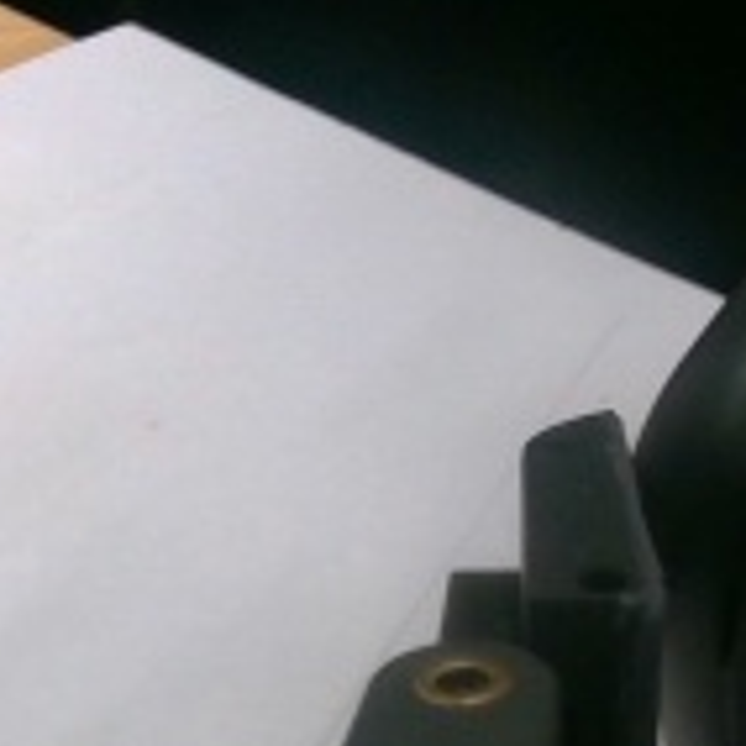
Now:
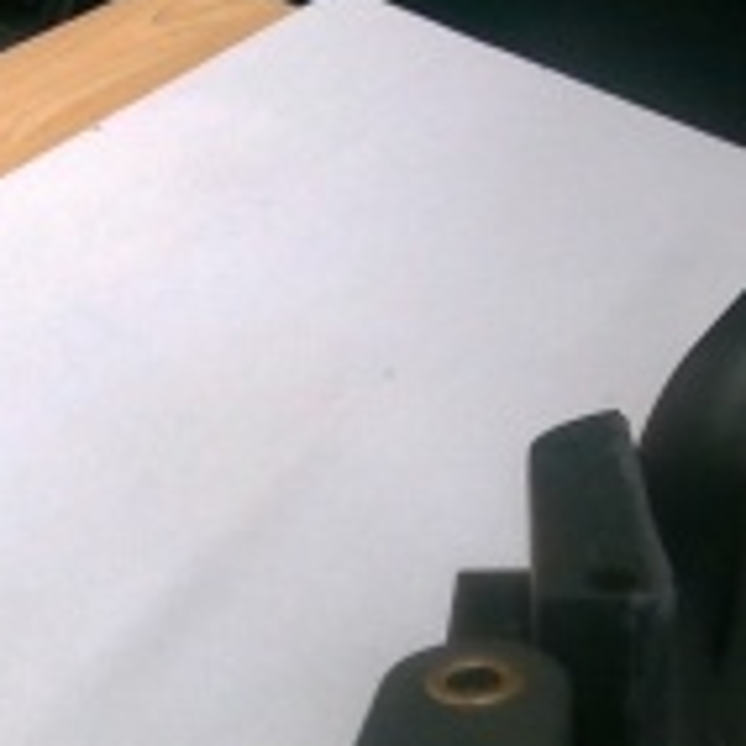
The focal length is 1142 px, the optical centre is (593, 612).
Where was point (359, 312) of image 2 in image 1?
[123, 359]
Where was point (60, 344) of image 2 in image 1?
out of view
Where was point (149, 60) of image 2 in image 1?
out of view
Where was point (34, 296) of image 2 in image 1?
out of view
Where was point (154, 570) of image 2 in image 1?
out of view
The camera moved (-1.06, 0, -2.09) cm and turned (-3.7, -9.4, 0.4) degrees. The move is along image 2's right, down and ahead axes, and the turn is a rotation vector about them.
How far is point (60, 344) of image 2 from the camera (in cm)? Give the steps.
Same point in image 1: out of view, so can't triangulate
Depth by eye ~ 40.2 cm
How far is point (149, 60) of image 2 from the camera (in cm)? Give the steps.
Same point in image 1: out of view, so can't triangulate
Depth by eye ~ 57.1 cm
